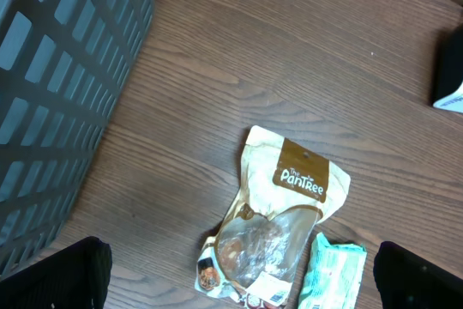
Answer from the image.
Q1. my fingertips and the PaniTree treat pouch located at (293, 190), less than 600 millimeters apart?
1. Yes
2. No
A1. 1

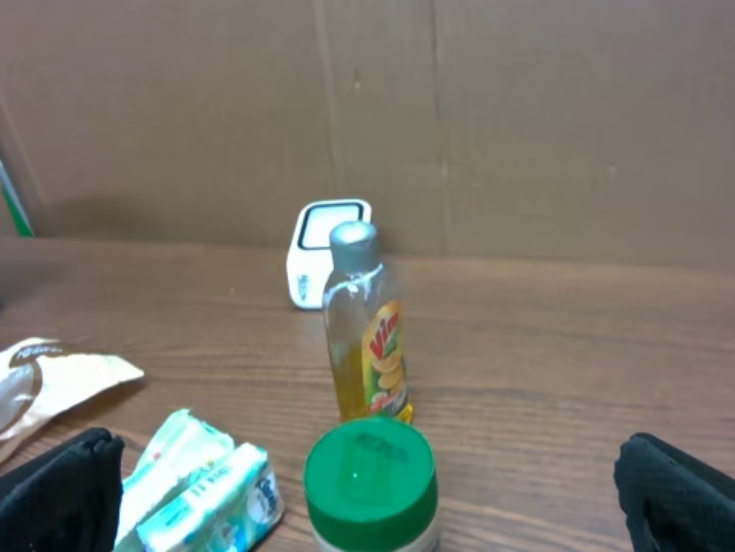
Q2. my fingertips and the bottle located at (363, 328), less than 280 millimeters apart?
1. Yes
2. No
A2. 1

